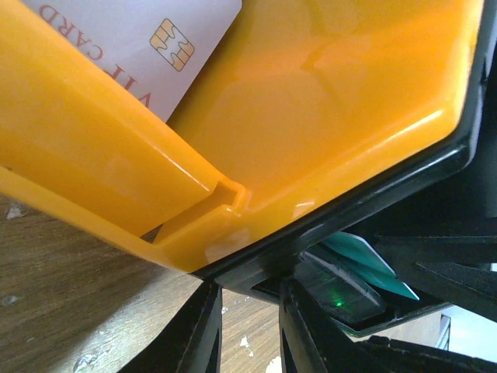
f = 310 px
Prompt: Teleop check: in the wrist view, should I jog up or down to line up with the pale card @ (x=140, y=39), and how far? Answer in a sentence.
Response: You need 7.3 cm up.

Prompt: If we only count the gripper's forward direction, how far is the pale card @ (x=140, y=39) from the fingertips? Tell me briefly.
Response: 1.2 cm along the approach axis.

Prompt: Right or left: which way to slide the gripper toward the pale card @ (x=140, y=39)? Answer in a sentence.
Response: I'd say left.

